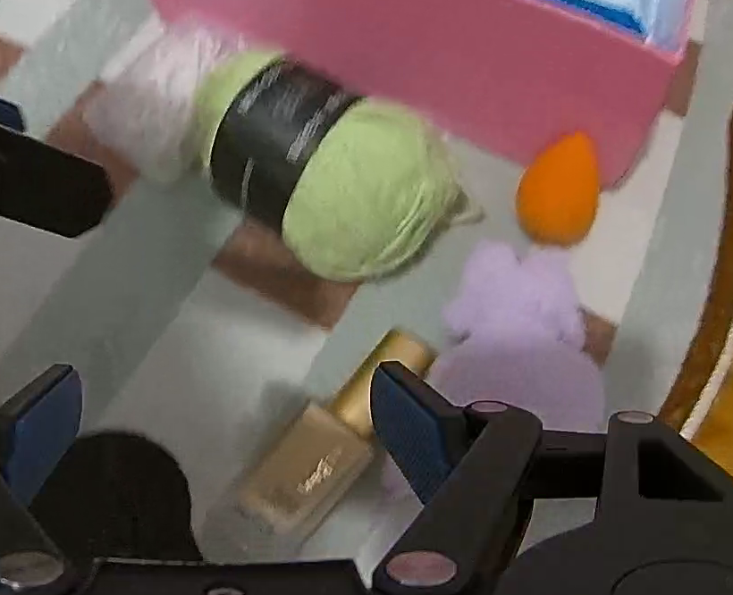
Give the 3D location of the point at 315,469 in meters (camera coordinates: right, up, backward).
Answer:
(-0.017, -0.065, -0.248)

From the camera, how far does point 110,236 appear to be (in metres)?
0.319

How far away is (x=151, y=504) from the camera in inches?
10.70

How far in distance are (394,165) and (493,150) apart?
9.3 centimetres

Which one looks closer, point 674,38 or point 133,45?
point 674,38

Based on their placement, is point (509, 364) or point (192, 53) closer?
point (509, 364)

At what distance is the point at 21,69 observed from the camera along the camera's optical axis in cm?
36.2

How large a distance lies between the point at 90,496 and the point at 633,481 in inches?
10.09

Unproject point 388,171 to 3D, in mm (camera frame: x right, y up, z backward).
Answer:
(9, 48, -258)

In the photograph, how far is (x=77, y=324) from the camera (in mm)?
301

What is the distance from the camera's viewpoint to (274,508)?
0.242m

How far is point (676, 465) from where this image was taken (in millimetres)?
85

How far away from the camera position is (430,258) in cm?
31.3

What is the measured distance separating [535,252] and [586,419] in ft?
0.250

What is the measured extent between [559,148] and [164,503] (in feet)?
0.762

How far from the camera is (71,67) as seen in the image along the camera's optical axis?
1.182ft

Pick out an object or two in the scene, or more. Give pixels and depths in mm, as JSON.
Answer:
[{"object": "purple plush", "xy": [518, 323], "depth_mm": 267}, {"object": "green yarn ball", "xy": [331, 180], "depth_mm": 254}, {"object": "foundation bottle", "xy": [313, 480], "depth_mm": 246}, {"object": "pink box", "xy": [375, 29], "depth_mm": 287}, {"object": "orange sponge", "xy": [559, 189], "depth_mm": 286}]

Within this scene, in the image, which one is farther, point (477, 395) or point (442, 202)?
point (442, 202)
